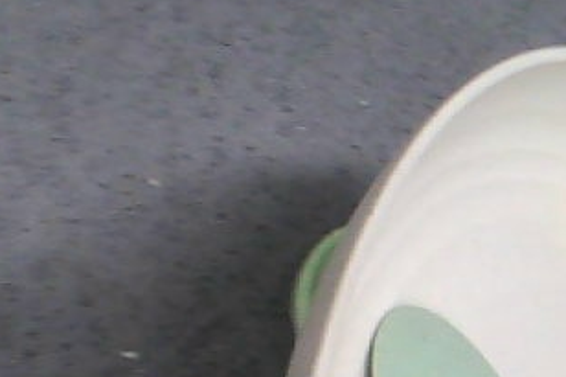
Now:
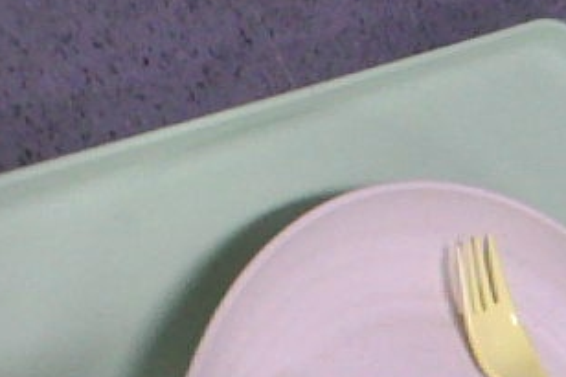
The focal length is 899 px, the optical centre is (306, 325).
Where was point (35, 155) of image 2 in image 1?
hidden
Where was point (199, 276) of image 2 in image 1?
out of view
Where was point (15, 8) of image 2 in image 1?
hidden
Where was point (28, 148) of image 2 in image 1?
hidden
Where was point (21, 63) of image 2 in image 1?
hidden
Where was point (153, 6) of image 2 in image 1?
out of view
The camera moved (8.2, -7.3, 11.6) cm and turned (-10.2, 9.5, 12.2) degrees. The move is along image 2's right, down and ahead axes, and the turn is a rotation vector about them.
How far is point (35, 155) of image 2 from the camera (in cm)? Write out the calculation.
Match in image 1: hidden, so can't triangulate
Estimated depth ≈ 25.7 cm
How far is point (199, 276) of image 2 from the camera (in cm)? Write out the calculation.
Match in image 1: out of view, so can't triangulate
Estimated depth ≈ 26.7 cm
